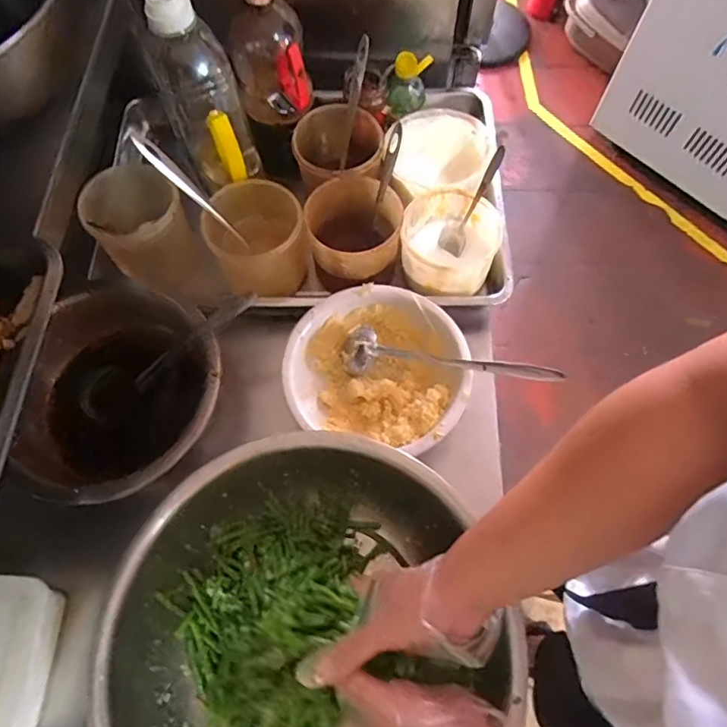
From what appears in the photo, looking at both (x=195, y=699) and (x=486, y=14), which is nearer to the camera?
(x=195, y=699)

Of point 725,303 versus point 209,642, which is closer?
point 209,642

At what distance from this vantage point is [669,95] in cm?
168.4

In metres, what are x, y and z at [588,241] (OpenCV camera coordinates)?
(0.778, -0.421, 1.790)

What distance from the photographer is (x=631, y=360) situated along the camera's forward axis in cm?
168.1

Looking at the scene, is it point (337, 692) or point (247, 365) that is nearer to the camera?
point (337, 692)

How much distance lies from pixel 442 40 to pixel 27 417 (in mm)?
824

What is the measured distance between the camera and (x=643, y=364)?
5.523 ft

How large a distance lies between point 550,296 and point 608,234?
0.331 metres

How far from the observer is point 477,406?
71.3 centimetres

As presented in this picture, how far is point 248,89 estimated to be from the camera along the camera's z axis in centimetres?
70.7

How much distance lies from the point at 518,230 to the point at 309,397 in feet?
4.530

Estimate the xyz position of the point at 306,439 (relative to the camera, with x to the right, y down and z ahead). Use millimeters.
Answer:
(-60, 81, 554)

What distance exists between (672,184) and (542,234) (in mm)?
548

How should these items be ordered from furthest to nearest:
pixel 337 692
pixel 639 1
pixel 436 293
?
pixel 639 1 > pixel 436 293 > pixel 337 692

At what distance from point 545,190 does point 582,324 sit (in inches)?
22.30

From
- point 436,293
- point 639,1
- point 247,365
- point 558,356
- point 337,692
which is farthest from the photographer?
point 639,1

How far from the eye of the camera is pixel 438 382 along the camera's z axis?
0.680 meters

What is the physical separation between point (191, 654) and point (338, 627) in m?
0.221

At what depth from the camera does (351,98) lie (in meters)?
0.731

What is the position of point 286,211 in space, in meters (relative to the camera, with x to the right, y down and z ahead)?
(-0.114, -0.224, 0.765)

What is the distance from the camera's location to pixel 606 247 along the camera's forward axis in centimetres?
178.0

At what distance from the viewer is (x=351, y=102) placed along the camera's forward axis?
0.733 metres
